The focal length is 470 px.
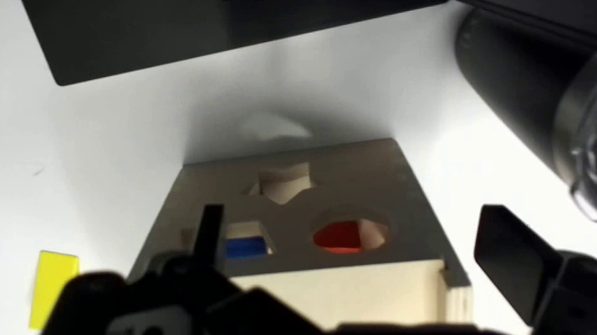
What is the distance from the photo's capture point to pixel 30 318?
0.339 meters

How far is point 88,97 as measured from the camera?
280 millimetres

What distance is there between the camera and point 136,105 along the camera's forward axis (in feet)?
0.931

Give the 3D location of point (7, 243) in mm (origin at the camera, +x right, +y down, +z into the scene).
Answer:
(-213, 56, 327)

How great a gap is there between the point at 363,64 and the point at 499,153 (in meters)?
0.108

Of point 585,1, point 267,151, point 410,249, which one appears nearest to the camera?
point 585,1

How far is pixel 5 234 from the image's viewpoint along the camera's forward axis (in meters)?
0.323

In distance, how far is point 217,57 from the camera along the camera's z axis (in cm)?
27.3

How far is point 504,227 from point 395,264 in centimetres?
5.1

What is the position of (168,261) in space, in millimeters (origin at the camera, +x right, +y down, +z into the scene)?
(-32, 23, 114)

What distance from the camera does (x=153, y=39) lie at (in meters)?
0.256

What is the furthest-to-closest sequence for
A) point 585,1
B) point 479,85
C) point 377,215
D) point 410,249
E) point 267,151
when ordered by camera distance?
point 267,151 → point 479,85 → point 377,215 → point 410,249 → point 585,1

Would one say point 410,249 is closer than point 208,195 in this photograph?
Yes

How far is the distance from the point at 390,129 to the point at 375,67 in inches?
1.64

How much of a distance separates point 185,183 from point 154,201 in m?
0.049

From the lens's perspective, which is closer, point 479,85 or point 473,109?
point 479,85

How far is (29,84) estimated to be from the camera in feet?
0.904

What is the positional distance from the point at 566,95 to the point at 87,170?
0.270 m

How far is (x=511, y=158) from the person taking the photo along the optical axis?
0.312 metres

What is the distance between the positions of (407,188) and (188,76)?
0.143 metres

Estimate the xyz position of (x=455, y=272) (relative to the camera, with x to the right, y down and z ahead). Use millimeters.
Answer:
(58, 39, 181)

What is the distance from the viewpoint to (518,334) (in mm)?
382

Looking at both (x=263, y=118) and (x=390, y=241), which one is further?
(x=263, y=118)
